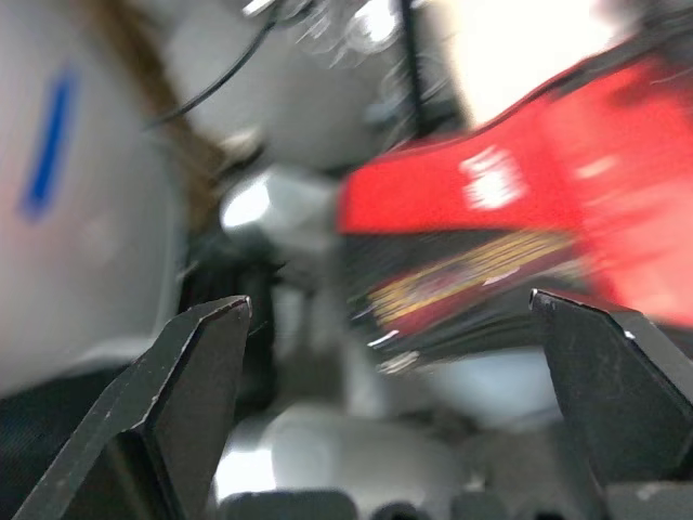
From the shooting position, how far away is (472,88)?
249 mm

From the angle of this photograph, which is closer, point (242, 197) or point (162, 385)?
point (162, 385)

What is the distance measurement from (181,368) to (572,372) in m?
0.078

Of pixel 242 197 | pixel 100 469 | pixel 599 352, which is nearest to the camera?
pixel 100 469

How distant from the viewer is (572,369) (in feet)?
0.293

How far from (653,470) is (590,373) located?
0.064 ft

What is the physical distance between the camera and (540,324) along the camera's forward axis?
0.102 m

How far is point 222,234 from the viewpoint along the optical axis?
39.1 cm

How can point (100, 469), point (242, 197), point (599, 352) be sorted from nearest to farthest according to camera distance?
point (100, 469) < point (599, 352) < point (242, 197)

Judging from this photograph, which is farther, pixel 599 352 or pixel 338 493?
pixel 599 352

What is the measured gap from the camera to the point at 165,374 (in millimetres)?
68

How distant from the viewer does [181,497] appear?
0.065m

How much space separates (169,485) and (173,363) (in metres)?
0.018

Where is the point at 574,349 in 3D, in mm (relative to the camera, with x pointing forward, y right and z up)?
(89, 49, -19)

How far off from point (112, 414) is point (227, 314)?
0.034 metres

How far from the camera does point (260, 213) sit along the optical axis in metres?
0.394

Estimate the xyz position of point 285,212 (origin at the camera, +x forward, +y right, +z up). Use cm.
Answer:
(40.7, -5.3, 4.4)

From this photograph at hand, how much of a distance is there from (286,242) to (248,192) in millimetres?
59

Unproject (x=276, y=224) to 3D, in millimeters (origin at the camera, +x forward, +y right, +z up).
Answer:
(404, -61, 33)

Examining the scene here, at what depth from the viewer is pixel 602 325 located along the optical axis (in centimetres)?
7.9

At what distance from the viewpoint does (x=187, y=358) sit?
72 mm

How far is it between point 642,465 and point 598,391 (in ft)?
0.047
